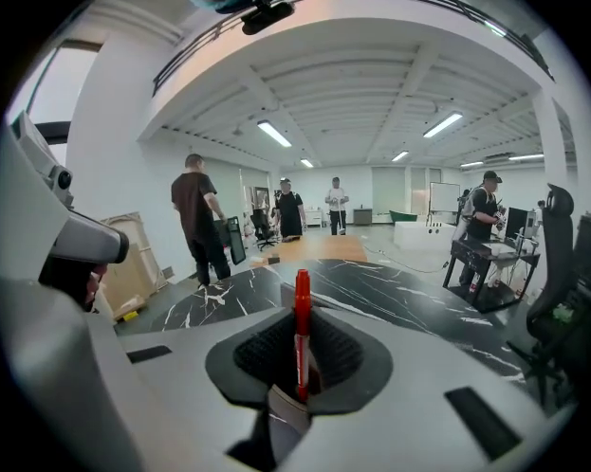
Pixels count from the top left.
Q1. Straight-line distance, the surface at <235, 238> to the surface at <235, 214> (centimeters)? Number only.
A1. 106

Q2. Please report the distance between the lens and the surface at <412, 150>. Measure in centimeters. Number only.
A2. 363

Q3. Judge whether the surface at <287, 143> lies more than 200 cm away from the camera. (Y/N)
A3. Y.

